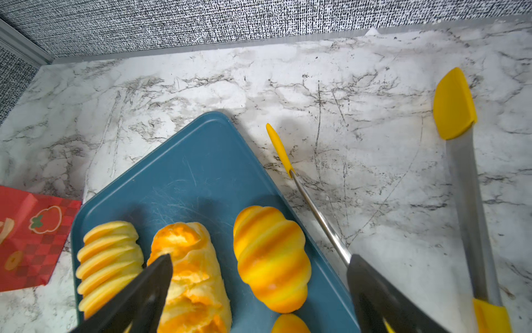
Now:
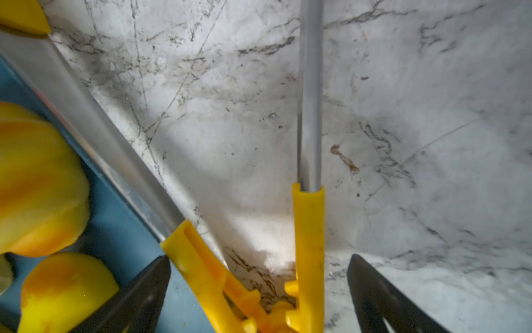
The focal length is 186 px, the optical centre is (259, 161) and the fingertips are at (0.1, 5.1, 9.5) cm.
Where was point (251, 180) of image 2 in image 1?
[427, 288]
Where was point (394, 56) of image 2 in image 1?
[519, 225]
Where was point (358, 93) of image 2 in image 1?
[498, 243]
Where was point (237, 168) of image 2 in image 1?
[414, 276]
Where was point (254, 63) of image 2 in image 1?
[421, 213]
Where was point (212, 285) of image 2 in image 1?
out of view
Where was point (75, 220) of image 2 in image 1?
[306, 292]
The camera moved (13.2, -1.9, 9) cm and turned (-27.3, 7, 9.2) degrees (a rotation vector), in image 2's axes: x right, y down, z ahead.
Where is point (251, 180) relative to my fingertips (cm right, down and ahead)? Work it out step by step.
Match in image 1: (427, 288)
Lens distortion: small
With the camera's turn undone = (427, 288) rotated by (27.3, -7, -9.2) degrees = (378, 159)
Disparity in x = 378 - 251 = 127 px
Pixels from centre = 378 - 259 = 119 px
Depth = (focal length · move right - pixels from centre · move ahead) / disparity = (186 · 13.2 - 119 · 9) / 127 = (2455.2 - 1071) / 127 = 1384.2 / 127 = 10.9 cm
Right of the camera = (x - centre x) · depth / focal length = (251 - 259) · 10.9 / 186 = -0.5 cm
Down from the camera = (y - centre y) · depth / focal length = (180 - 161) · 10.9 / 186 = 1.1 cm
From the fingertips = (right, down, depth) - fingertips = (-0.5, 1.1, 10.9) - (0.1, 5.1, 9.5) = (-0.6, -4.0, 1.4) cm
Is that point where the fingertips would close? no
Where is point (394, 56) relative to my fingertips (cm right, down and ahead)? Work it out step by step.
Match in image 1: (519, 225)
Lens distortion: small
With the camera's turn undone = (519, 225) rotated by (27.3, -7, -9.2) degrees = (462, 97)
Disparity in x = 462 - 394 = 68 px
Pixels from centre = 462 - 259 = 203 px
Depth = (focal length · move right - pixels from centre · move ahead) / disparity = (186 · 13.2 - 203 · 9) / 68 = (2455.2 - 1827) / 68 = 628.2 / 68 = 9.2 cm
Right of the camera ≈ 6.8 cm
Down from the camera ≈ -4.9 cm
From the fingertips = (right, down, depth) - fingertips = (6.8, -4.9, 9.2) - (0.1, 5.1, 9.5) = (6.7, -10.0, -0.3) cm
Is that point where the fingertips would close? no
